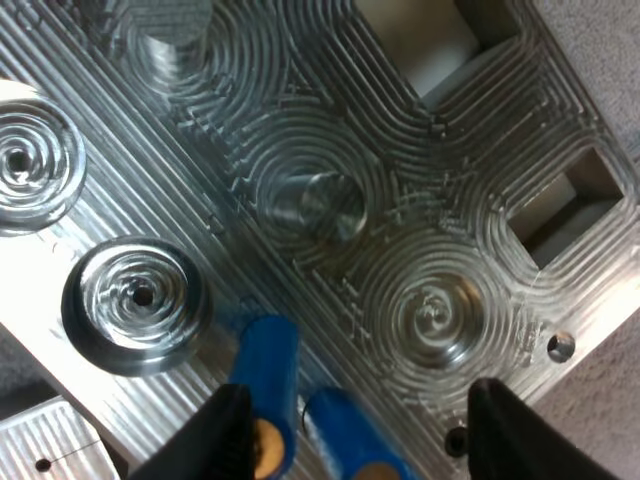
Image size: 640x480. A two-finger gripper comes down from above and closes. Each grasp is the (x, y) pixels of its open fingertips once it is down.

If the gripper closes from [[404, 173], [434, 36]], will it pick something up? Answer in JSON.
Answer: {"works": false, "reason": "misses"}

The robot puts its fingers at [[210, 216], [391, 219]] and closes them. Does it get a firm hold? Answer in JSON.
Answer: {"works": true}

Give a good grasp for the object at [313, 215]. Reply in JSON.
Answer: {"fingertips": [[289, 270], [321, 134]]}

